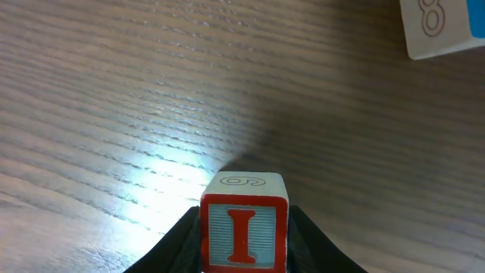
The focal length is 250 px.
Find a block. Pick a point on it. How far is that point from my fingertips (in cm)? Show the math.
Where the fingertips would meet: pixel (239, 225), depth ≈ 9.5 cm
Block: pixel (245, 207), depth ≈ 7.8 cm
Ahead = object depth - fingertip depth = 7.8 - 9.5 = -1.7 cm
Right of the fingertips ≈ 0.2 cm
Down from the fingertips ≈ -1.2 cm
Distance = √(ahead² + right² + down²) = √((-1.7)² + 0.2² + (-1.2)²) = 2.1 cm
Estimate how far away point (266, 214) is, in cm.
7.8
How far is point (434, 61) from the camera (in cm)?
10.1
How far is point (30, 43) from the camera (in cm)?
11.6
